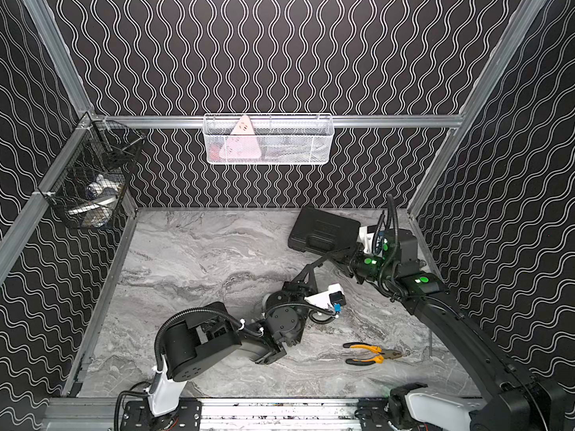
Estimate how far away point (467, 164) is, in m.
0.953
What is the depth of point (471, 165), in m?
0.932
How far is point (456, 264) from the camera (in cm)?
98.8
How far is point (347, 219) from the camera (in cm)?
111.2
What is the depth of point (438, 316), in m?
0.515
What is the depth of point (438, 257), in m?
1.097
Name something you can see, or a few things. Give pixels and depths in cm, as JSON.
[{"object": "white twin-bell alarm clock", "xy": [286, 322], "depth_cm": 63.5}, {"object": "yellow-handled pliers", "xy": [381, 353], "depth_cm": 86.0}, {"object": "black plastic tool case", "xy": [314, 231], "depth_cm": 109.0}]
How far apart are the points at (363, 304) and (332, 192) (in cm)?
47.3
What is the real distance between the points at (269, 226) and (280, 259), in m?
0.158
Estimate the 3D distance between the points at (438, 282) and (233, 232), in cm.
74.4
